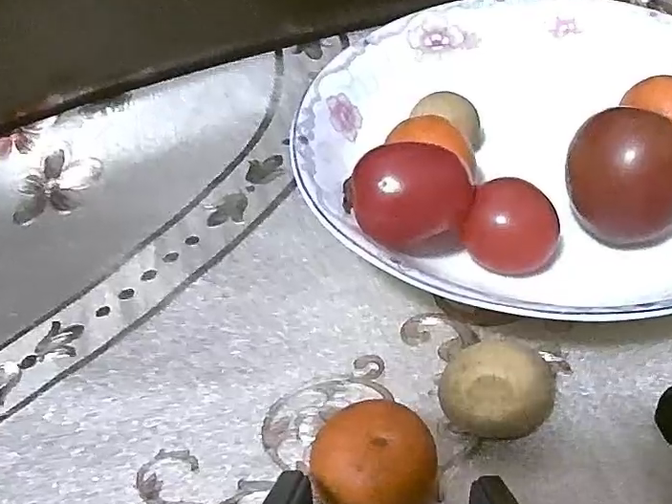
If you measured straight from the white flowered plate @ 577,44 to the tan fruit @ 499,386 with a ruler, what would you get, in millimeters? 177
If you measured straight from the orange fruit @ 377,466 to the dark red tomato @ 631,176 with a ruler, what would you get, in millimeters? 110
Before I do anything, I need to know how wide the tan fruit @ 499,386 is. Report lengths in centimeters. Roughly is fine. 3
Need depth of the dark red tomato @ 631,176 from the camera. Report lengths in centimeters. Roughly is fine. 19
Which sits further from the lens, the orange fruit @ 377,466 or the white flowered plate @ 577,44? white flowered plate
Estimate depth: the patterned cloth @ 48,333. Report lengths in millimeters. 222
